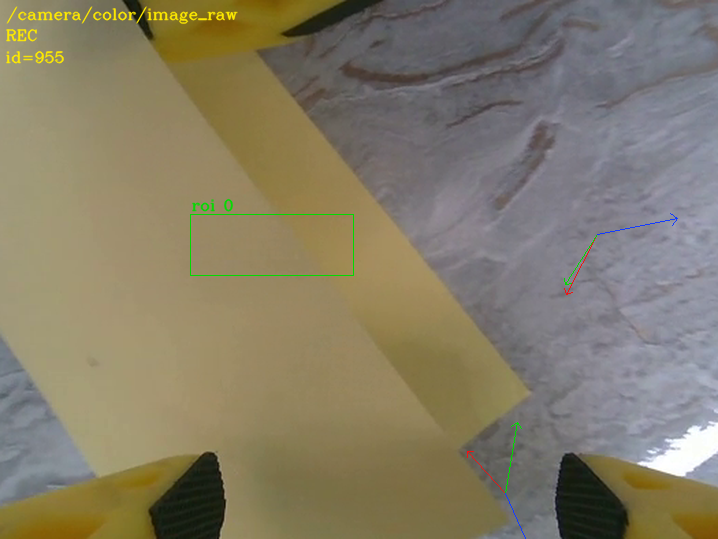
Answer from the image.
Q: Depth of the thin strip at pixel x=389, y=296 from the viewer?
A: Roughly 5.0 inches.
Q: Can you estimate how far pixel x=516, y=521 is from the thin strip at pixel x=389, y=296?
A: My estimate is 2.4 inches.
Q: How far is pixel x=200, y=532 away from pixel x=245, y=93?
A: They're about 3.9 inches apart.
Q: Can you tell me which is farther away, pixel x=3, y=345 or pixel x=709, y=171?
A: The farther one is pixel x=3, y=345.
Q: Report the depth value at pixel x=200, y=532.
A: The camera is 3.3 inches from pixel x=200, y=532.
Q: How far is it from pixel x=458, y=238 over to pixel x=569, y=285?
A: Just about 1.1 inches.
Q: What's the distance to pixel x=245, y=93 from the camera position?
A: Approximately 5.3 inches.
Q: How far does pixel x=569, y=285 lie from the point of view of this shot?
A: 4.8 inches or so.
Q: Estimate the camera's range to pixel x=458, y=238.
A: Approximately 5.0 inches.
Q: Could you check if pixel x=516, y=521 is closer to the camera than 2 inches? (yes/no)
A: no
